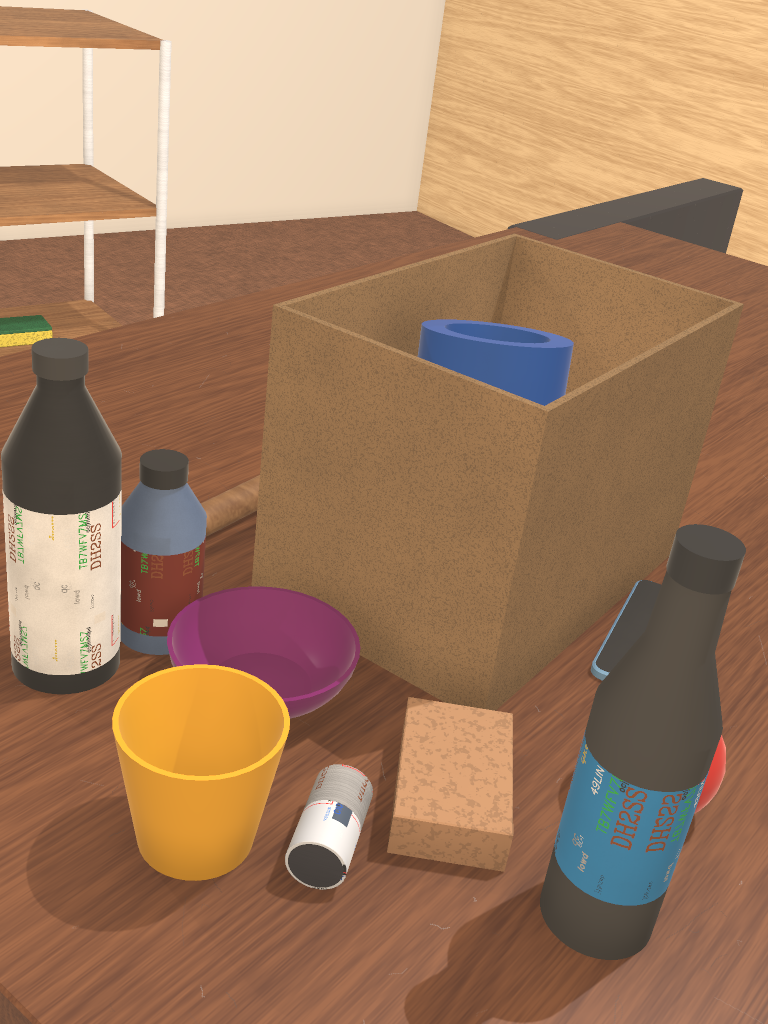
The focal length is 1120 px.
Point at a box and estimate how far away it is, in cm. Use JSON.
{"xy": [454, 785], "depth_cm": 62.5}
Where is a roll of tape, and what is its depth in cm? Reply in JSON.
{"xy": [501, 359], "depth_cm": 74.9}
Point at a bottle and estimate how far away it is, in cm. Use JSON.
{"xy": [160, 551], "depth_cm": 70.0}
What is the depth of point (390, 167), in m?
4.968
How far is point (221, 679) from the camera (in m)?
0.605
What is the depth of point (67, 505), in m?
0.630
